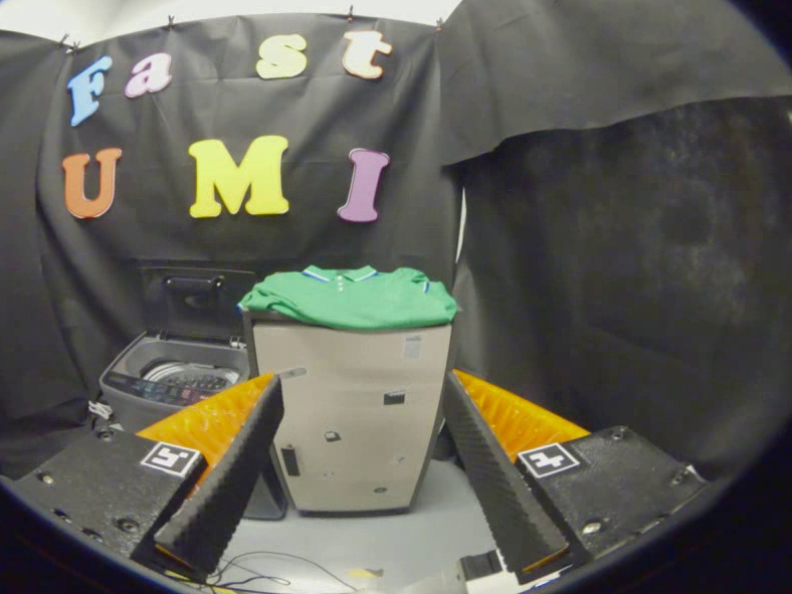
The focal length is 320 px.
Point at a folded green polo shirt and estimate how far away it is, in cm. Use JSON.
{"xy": [350, 299], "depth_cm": 61.3}
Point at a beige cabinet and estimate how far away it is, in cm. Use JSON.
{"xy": [356, 419], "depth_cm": 56.3}
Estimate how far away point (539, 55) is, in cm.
59.9
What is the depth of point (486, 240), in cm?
103.8
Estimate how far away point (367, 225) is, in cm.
118.8
